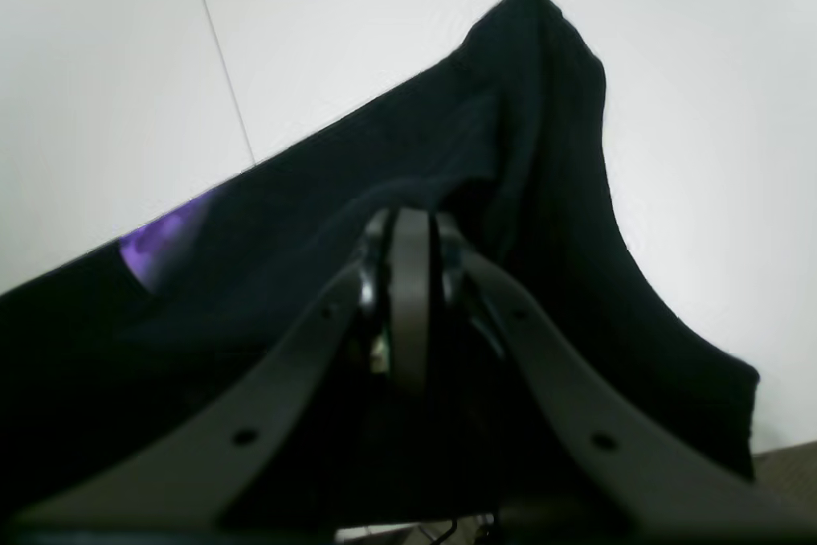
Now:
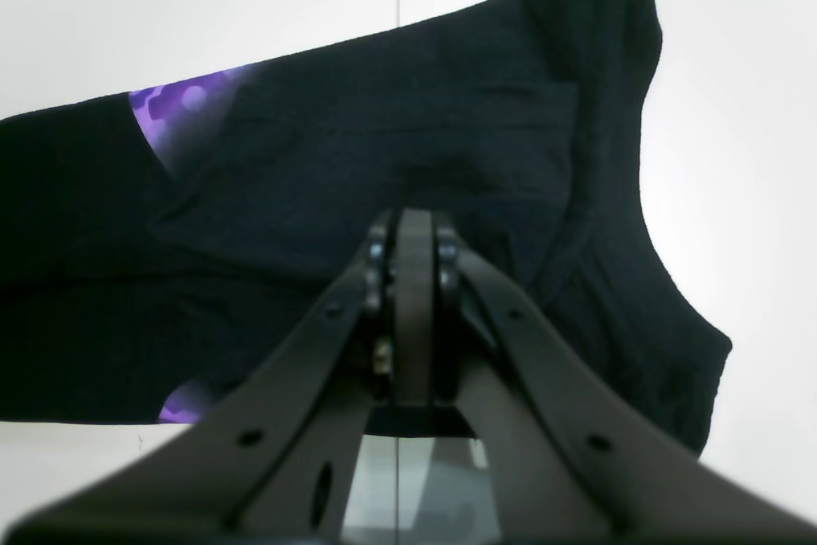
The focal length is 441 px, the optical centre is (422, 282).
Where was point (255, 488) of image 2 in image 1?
on the gripper
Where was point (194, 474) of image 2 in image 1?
on the gripper
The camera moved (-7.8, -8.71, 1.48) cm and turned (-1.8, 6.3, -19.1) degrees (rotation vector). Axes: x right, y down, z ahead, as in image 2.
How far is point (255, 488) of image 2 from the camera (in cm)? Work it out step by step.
Match in image 1: it moves with the camera, so can't triangulate
Depth by eye ~ 5.0 cm
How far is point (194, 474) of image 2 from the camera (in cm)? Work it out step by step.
Match in image 1: it moves with the camera, so can't triangulate
Depth by eye ~ 5.1 cm
